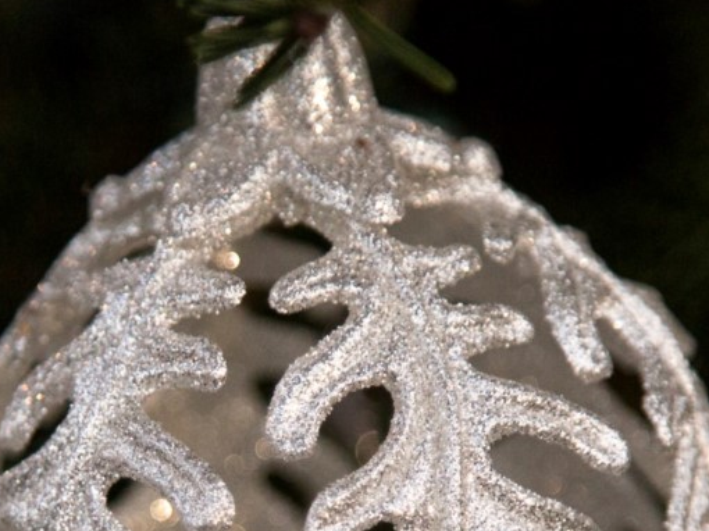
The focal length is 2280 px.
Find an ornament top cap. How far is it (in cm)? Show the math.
Position in the image: (296, 89)
Endpoints: (199, 95), (370, 77)
Span in pixels = √((370 - 199)² + (95 - 77)²) = 172 px
True span ≈ 1.7 cm
Distance from the camera = focal length · true span / span in pixels = 2280 · 1.7 / 172 = 22.5 cm
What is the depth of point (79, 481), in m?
0.220
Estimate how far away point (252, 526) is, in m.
0.312
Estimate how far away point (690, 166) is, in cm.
33.7
